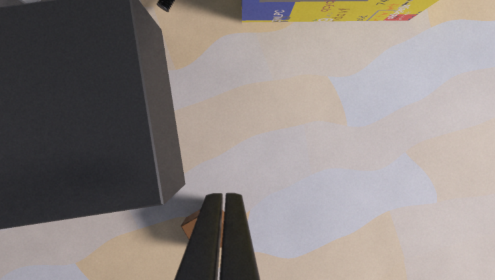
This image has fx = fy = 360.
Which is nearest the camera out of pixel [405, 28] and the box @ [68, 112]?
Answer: box @ [68, 112]
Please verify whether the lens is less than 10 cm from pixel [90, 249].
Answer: No
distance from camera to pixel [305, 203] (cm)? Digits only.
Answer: 21.5
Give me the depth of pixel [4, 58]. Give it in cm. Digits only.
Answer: 14.9
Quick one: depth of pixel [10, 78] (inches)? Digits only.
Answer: 5.9
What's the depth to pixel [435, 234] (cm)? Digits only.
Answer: 21.7
